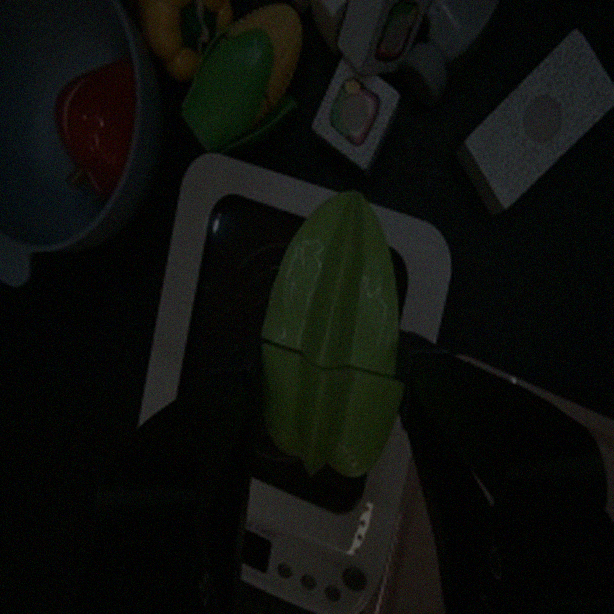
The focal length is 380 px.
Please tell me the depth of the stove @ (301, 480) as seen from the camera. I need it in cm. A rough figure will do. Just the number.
23
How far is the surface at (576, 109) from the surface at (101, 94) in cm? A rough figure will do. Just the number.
27
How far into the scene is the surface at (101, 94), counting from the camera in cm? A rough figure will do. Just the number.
22
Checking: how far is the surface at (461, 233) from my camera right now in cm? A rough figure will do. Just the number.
23
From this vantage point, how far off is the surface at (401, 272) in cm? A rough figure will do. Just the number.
21
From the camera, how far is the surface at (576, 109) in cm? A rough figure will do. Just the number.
20
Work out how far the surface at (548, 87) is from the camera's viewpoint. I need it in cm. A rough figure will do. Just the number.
21
